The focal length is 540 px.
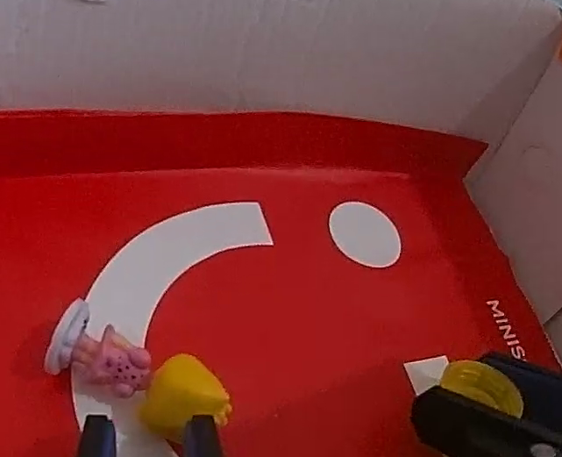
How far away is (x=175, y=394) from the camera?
0.405ft

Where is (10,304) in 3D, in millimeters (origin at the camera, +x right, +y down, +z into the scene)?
(-78, 21, 140)

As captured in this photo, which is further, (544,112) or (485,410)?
(544,112)

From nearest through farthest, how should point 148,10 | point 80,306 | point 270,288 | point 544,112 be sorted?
point 80,306 < point 148,10 < point 270,288 < point 544,112

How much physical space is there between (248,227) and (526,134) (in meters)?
0.15

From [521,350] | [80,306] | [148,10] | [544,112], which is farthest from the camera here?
[544,112]

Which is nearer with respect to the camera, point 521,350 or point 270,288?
point 270,288

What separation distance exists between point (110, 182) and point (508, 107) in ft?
0.60

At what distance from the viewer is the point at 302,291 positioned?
184 mm

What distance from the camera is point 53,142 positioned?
16.8cm

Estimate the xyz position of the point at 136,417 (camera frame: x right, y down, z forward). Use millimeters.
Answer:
(-37, 50, 132)

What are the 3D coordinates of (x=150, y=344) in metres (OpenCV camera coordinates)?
(-0.037, 0.033, 0.149)

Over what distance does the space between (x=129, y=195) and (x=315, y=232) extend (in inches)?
2.78

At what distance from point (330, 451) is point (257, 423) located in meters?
0.02

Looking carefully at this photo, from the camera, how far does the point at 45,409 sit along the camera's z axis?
0.407 feet

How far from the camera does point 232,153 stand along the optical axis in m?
0.20

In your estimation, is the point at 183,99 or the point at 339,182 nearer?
the point at 183,99

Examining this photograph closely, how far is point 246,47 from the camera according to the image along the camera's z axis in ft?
0.58

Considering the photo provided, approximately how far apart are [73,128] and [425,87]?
5.53 inches

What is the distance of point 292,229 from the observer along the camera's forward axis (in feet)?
0.66

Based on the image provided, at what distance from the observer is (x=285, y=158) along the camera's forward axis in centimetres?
21.7

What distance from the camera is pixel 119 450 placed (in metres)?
0.12

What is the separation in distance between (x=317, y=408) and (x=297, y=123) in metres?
0.11
